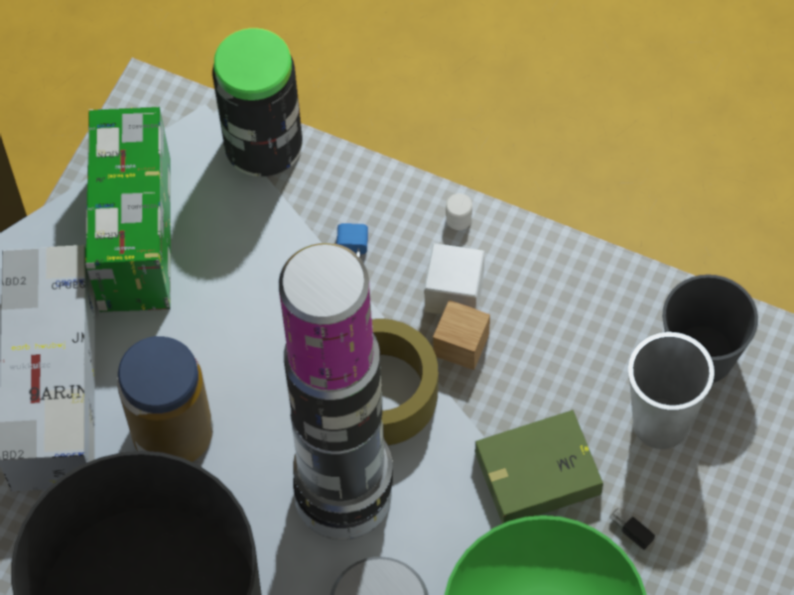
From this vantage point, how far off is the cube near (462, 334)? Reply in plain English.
Close to 2.13 metres.
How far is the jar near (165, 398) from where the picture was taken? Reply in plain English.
Approximately 2.01 metres.
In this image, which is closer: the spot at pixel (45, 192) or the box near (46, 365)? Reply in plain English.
That would be the box near (46, 365).
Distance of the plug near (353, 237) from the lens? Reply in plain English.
Maybe 2.20 metres.
